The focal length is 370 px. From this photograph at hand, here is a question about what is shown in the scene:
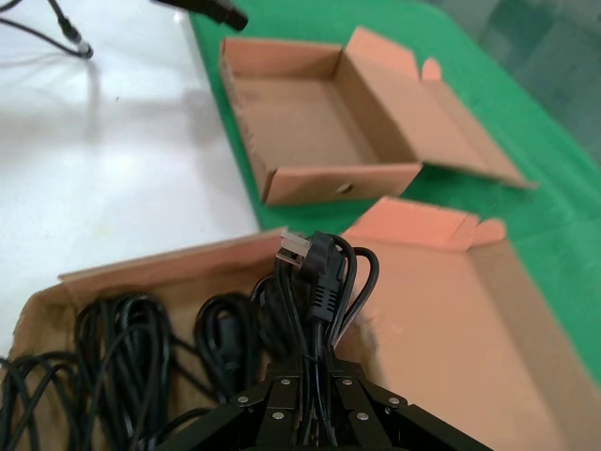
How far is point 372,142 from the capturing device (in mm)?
479

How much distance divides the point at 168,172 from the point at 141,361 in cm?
21.5

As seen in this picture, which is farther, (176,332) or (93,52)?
(93,52)

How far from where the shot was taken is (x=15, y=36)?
48.7cm

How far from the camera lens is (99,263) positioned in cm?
32.1

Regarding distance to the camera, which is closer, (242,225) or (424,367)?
(424,367)

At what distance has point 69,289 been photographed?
25.7cm

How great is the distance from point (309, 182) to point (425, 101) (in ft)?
1.027

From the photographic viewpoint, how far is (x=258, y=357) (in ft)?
0.905

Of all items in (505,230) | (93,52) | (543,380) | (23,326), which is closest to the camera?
(23,326)

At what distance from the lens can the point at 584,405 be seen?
308 mm

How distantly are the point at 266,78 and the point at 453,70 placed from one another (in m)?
0.371

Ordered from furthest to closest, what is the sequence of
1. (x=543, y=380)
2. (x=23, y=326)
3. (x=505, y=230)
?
(x=505, y=230) > (x=543, y=380) > (x=23, y=326)

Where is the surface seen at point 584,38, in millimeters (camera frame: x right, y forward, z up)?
(2127, 2745, 1427)

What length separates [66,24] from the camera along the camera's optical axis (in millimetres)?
385

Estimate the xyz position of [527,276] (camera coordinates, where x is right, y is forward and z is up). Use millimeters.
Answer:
(234, 380, -51)

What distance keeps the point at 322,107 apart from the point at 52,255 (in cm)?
36.8

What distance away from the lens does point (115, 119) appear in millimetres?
434

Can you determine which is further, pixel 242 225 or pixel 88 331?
pixel 242 225

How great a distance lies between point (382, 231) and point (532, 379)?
0.187m

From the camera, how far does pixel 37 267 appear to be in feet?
1.007

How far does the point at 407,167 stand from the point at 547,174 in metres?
0.288

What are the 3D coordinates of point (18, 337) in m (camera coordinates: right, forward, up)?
(-0.186, 0.238, -0.072)
